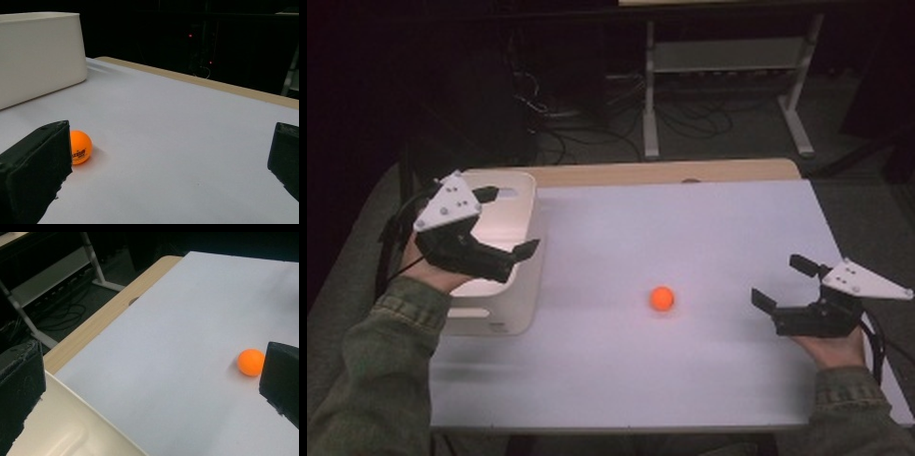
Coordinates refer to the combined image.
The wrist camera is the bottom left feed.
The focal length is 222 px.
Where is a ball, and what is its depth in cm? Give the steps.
Location: (251, 362)
Edge pixels: (250, 348), (250, 376)
Size in the image = 376 − 348 = 28 px
True size ≈ 4.1 cm
Depth = focal length × true size / size in the image = 222 × 4.1 / 28 = 32.5 cm
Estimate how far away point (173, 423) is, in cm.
32.0
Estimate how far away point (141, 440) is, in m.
0.313
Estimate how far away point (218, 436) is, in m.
0.292
